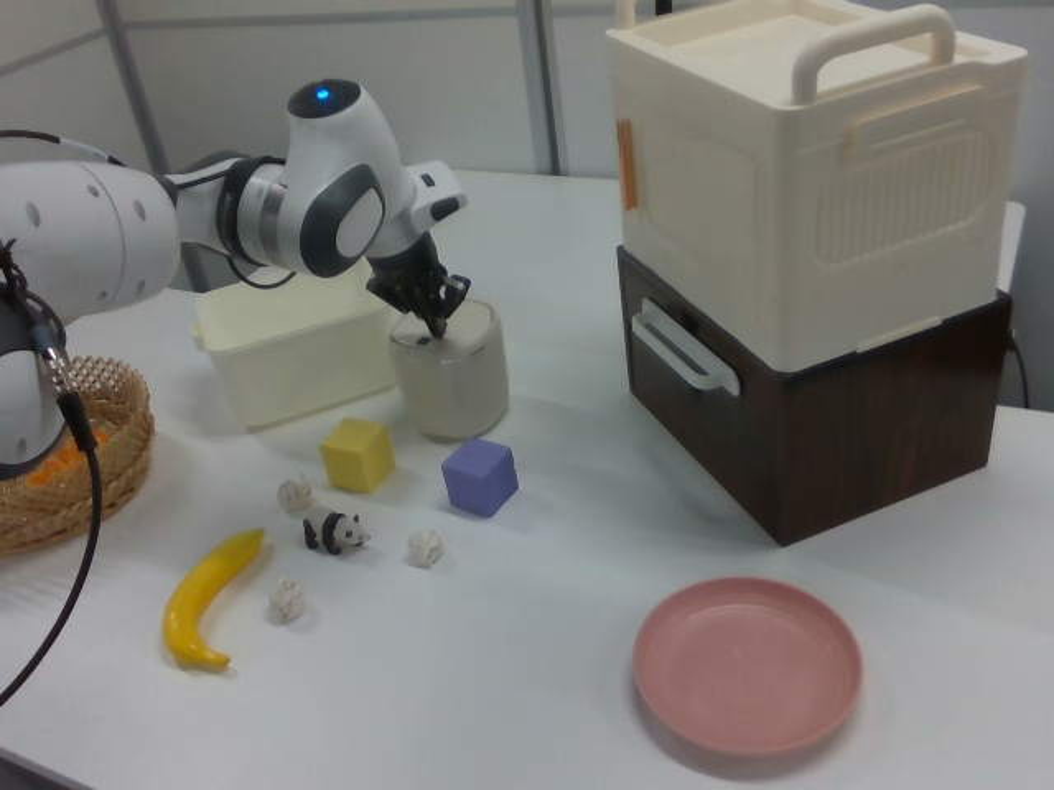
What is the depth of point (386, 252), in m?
1.034
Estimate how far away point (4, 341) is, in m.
0.581
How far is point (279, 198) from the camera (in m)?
0.904
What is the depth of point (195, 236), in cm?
92.8
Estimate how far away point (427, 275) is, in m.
1.101
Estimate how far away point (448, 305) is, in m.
1.135
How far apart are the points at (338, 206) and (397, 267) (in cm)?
16.7
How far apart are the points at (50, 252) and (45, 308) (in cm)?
4.2
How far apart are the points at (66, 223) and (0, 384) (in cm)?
14.0
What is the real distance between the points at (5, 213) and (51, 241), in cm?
3.2
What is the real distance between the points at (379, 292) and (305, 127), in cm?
28.2
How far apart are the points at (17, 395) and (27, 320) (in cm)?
5.3
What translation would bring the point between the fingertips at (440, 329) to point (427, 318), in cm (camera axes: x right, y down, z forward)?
-1.3, -1.2, -3.2
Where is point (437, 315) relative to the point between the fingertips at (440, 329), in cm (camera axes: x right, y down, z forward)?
0.0, -1.5, -4.3
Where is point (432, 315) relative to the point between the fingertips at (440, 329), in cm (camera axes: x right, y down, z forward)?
-0.5, -1.4, -4.8
